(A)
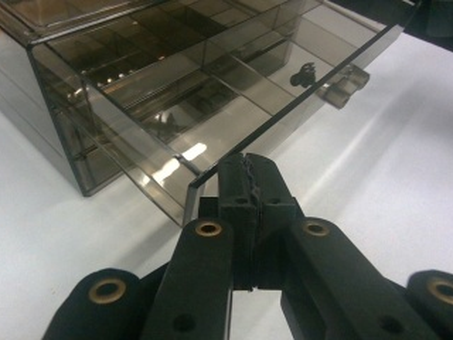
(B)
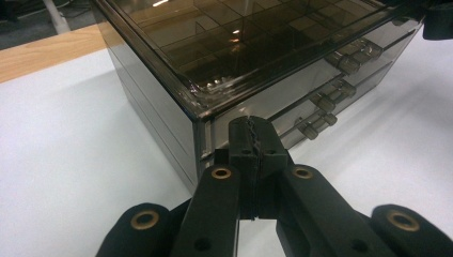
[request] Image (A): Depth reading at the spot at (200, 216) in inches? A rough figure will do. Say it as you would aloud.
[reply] three inches
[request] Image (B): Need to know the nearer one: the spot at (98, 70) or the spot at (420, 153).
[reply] the spot at (420, 153)
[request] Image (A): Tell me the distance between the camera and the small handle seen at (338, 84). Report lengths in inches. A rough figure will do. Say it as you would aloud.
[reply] six inches
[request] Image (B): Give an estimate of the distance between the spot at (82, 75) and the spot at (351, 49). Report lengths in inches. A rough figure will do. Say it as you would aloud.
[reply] ten inches
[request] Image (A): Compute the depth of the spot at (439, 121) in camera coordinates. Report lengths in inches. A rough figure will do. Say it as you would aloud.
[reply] twelve inches
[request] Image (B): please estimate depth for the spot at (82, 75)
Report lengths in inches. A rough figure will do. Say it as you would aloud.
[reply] ten inches
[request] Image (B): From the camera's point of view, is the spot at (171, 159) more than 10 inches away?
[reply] no
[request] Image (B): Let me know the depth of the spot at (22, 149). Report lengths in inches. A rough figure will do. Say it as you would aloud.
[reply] seven inches
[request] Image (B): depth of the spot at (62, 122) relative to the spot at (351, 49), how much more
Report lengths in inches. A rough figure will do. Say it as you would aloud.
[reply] three inches
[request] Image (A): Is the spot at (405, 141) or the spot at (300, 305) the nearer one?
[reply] the spot at (300, 305)
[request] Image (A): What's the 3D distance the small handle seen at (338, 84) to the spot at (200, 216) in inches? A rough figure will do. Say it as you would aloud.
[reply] four inches
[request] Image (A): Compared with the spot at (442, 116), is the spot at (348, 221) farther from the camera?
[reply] no
